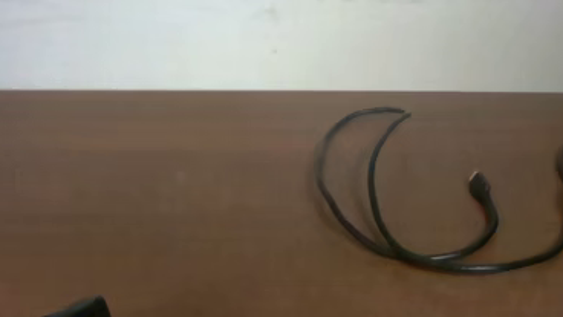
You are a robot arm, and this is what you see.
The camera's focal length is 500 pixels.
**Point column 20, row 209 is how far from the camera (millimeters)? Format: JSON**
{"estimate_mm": 456}

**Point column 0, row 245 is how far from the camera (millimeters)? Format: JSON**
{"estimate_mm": 414}

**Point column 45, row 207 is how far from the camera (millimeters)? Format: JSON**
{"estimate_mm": 455}

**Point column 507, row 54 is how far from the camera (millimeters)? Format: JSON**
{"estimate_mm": 566}

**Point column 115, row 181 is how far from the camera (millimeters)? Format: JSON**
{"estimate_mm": 481}

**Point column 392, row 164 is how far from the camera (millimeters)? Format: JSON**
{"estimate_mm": 468}

